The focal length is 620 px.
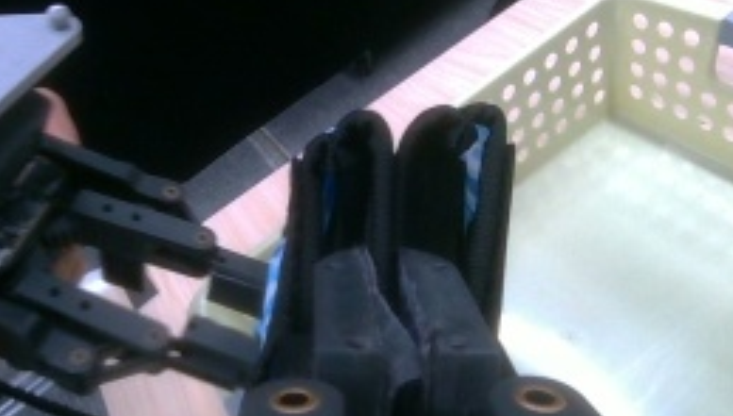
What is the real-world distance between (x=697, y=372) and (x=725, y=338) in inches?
0.85

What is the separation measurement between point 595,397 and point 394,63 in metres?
1.26

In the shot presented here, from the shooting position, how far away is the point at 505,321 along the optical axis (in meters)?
0.33

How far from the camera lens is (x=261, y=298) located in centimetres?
21.4

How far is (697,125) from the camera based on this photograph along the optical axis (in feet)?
1.15

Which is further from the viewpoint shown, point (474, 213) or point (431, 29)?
point (431, 29)

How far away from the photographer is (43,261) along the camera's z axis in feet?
0.64

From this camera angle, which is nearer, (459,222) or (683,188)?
(459,222)

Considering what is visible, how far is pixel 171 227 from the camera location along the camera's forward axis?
21.5cm

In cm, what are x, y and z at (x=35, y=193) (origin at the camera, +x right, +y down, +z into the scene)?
(-11.1, -0.5, 19.9)

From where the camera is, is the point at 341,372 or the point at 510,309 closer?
the point at 341,372

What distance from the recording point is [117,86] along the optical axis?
35.69 inches

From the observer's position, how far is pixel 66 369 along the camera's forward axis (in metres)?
0.17

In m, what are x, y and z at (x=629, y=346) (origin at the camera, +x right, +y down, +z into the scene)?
(0.126, 0.067, 0.301)

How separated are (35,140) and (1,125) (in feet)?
0.05

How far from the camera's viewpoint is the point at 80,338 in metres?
0.18

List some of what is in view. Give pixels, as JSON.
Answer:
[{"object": "fabric", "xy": [479, 151]}]

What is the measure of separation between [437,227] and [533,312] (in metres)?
0.23
